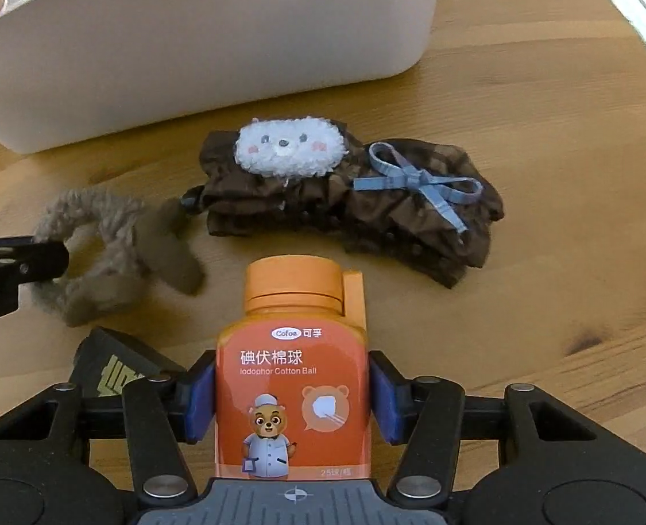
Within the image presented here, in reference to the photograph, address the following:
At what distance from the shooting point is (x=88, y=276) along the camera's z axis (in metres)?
0.171

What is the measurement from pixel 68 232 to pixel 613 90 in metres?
0.315

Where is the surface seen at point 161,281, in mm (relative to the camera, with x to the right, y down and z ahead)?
(-76, 10, 184)

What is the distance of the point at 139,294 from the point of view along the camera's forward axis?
0.588ft

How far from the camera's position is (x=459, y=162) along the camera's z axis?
0.153 metres

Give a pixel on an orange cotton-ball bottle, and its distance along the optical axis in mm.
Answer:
(291, 377), 99 mm

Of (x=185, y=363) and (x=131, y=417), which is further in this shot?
(x=185, y=363)

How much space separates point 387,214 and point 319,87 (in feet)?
0.273

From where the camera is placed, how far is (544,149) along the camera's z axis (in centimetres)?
17.7

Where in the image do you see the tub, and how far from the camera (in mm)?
(193, 32), 141 mm

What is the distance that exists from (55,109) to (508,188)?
229 mm

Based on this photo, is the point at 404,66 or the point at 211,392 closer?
the point at 211,392

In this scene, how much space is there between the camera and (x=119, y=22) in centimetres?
12.4

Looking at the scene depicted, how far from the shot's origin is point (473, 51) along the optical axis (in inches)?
7.78

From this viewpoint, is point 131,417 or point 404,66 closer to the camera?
point 131,417

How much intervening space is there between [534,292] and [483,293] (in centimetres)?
2.4

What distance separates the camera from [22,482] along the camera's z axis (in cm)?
4.2

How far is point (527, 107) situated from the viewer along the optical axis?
18.4cm

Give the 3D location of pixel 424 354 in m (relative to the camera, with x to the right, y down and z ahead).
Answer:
(0.042, 0.038, 0.162)
